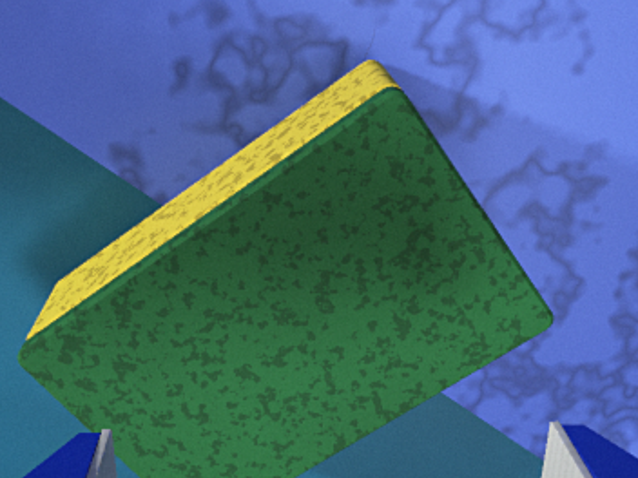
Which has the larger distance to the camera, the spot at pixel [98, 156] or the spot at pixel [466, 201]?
spot at pixel [98, 156]
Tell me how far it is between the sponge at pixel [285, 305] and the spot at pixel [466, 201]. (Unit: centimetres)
4.8
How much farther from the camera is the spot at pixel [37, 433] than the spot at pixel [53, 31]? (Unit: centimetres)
5.3
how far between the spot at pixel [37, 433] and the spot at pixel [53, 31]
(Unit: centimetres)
13.0
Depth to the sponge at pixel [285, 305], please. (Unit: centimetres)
17.2
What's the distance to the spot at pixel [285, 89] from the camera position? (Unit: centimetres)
18.9
